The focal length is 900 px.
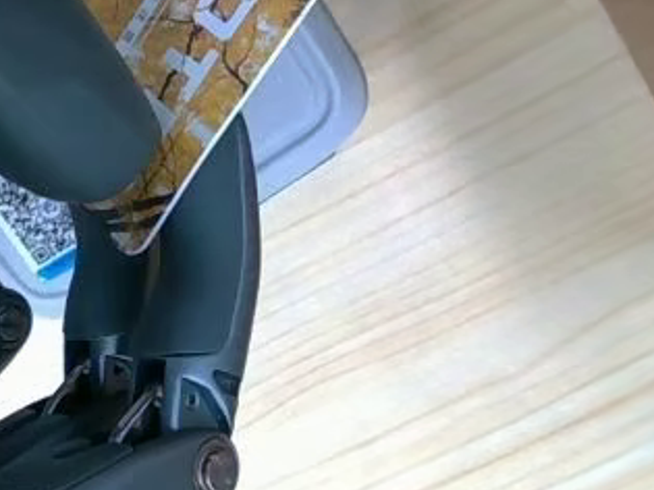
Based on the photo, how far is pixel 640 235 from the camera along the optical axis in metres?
0.22

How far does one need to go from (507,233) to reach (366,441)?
0.06 m

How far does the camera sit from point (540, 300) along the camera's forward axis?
221 millimetres

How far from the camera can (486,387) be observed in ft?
0.75

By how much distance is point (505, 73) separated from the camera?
20.4 cm

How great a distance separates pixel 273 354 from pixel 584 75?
0.09 m

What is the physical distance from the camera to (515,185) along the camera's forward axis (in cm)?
21.2

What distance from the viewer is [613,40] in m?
0.20

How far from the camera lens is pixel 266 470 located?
0.23 meters

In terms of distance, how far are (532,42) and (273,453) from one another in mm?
117

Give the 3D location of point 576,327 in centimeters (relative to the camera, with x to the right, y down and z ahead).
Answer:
(5.7, 2.0, 22.4)

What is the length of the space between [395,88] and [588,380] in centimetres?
8.6

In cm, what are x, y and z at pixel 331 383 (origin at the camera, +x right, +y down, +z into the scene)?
(0.0, 3.5, 22.7)

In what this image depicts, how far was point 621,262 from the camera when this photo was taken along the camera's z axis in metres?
0.22

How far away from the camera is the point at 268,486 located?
0.24m

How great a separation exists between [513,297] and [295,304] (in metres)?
0.05

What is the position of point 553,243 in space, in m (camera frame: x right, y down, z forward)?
(0.050, 0.000, 0.217)

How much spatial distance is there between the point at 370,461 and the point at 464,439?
24 millimetres
